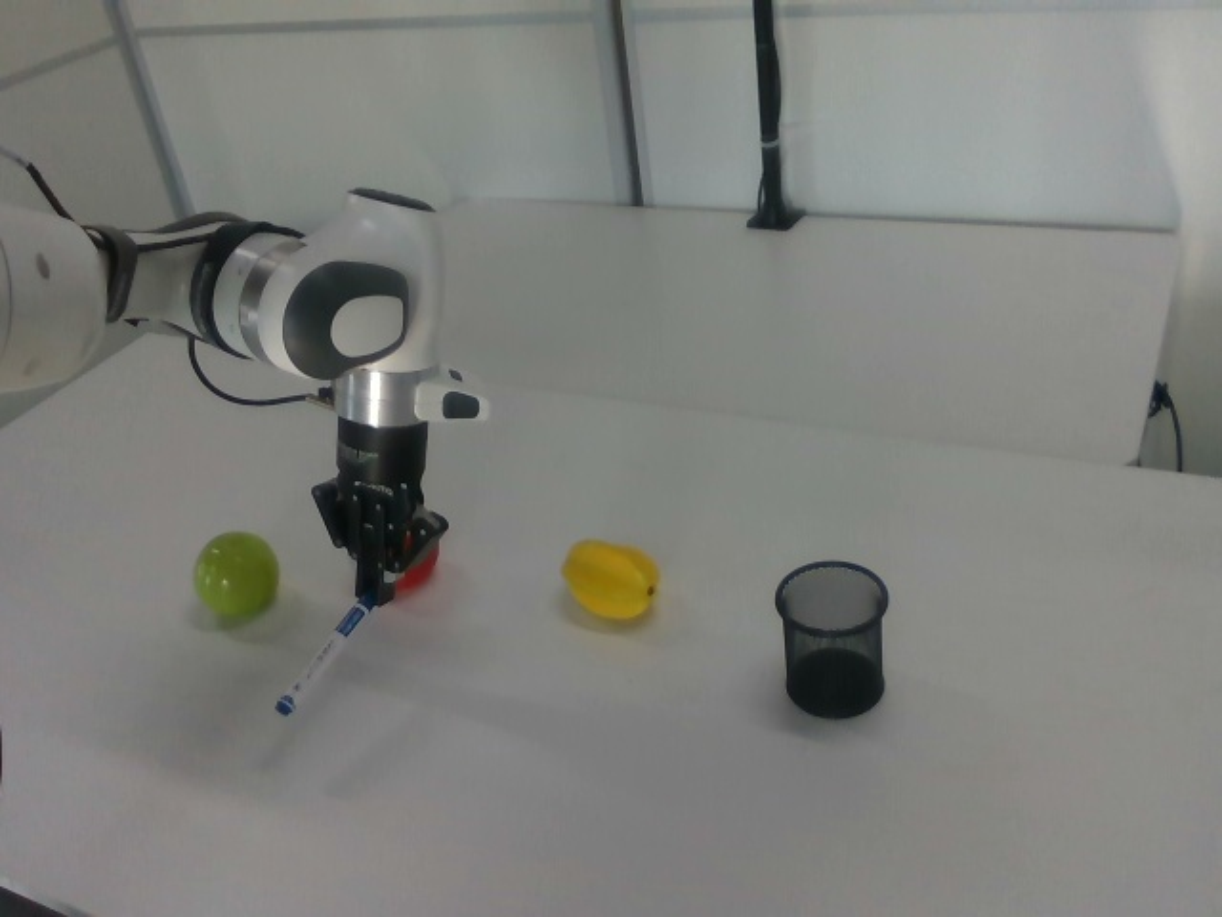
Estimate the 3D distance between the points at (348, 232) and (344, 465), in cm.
20.6
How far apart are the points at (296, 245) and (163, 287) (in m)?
0.10
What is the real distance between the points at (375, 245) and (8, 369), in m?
0.30
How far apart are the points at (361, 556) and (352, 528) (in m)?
0.03
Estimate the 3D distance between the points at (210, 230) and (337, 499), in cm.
26.3
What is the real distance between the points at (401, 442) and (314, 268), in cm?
18.5
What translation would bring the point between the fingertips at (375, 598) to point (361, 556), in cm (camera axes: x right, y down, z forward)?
-0.8, -4.0, -2.0
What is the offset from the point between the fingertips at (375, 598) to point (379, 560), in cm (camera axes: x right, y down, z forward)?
1.0, -3.7, -3.2
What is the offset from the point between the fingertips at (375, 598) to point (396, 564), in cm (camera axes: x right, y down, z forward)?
2.7, -3.5, -4.3
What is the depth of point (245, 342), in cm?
85.4
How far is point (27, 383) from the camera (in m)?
0.66
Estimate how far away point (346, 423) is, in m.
0.96
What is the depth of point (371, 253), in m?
0.86
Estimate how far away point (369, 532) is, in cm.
102.3
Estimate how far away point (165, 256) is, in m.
0.84
